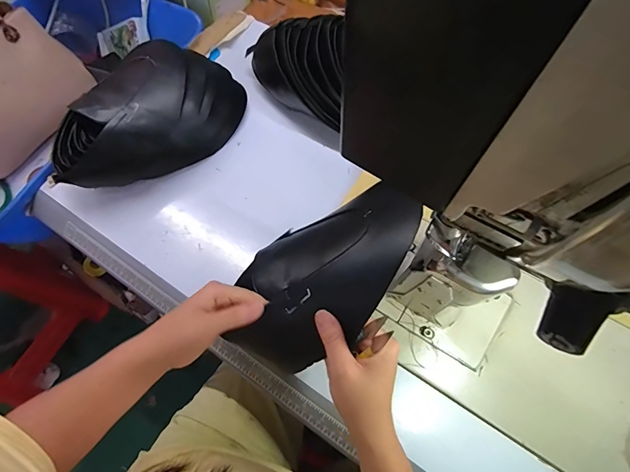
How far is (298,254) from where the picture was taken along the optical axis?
374 mm

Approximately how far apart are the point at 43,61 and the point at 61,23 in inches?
9.26

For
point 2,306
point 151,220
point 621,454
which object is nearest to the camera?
point 621,454

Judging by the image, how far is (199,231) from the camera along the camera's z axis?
523 millimetres

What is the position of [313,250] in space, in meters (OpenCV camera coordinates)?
(-0.003, 0.015, 0.367)

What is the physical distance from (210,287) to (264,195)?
9.29 inches

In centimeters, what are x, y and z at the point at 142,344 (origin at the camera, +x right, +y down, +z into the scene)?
(-15.6, 9.8, 32.6)

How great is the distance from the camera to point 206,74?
0.548 m

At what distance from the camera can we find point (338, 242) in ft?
1.158

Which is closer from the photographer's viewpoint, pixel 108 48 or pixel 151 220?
pixel 151 220

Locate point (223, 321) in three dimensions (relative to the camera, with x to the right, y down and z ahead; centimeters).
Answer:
(-8.2, 7.6, 32.5)

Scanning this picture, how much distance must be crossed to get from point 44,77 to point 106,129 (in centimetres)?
32.2

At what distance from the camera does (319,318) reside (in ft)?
1.059

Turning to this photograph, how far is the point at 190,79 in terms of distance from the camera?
0.528 m

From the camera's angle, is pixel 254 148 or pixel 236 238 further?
pixel 254 148

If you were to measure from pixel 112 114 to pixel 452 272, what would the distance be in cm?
45.8

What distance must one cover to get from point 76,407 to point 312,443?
389mm

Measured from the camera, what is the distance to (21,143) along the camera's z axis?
2.166 feet

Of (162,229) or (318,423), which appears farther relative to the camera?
(162,229)

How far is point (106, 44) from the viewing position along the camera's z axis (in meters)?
0.852

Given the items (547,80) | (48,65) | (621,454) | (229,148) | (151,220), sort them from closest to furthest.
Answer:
(547,80)
(621,454)
(151,220)
(229,148)
(48,65)

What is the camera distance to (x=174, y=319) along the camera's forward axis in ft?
1.079

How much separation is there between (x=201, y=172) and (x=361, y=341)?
373 millimetres
